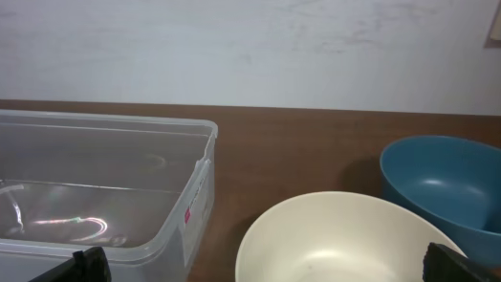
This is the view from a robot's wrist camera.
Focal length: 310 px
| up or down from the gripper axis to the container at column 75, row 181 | down |
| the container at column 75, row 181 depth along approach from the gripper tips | 0.27 meters |
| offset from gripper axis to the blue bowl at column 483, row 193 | right 0.27 meters, down 0.13 meters |
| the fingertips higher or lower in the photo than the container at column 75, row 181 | lower |
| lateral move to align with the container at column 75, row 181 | left 0.24 meters |
